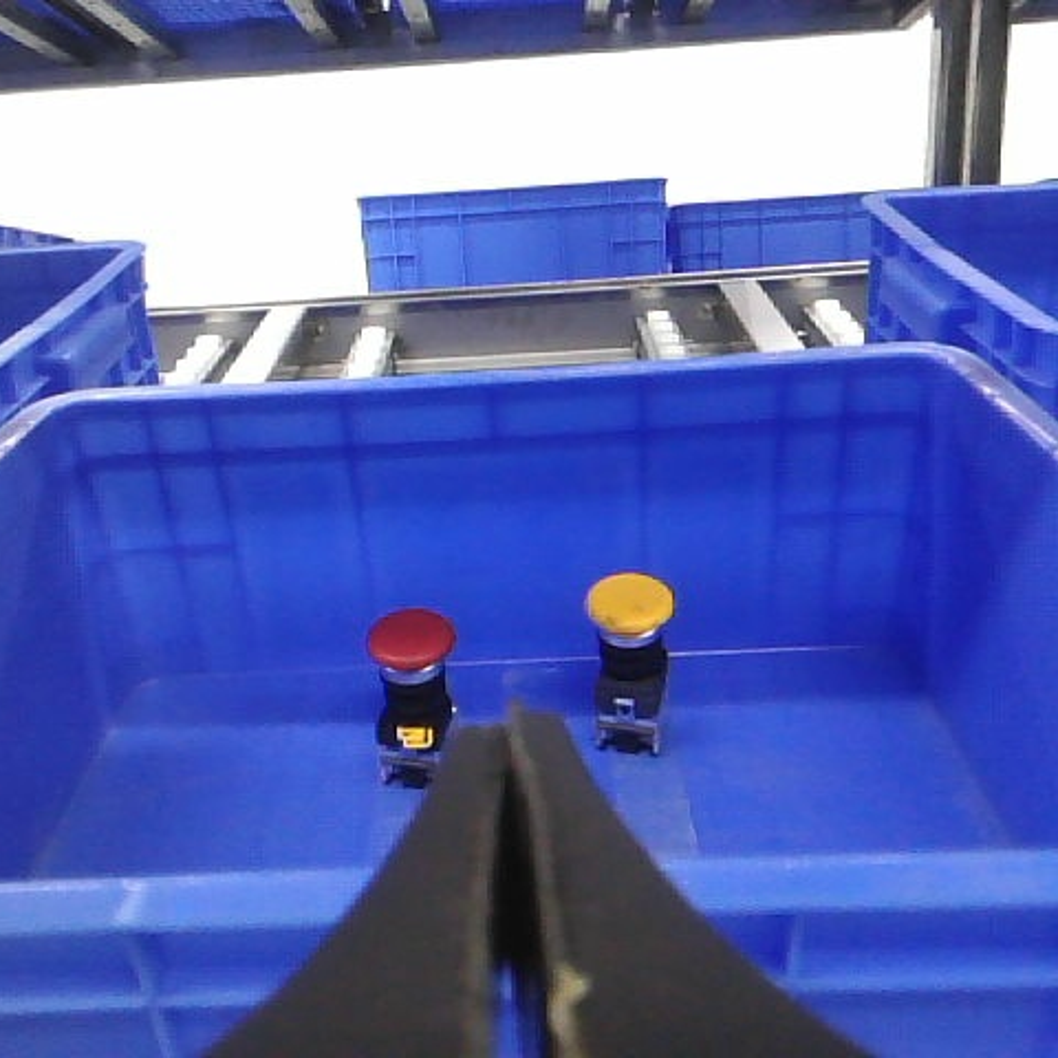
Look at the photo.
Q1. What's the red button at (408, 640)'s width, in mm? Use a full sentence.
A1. Measured across, the red button at (408, 640) comes to 37 millimeters.

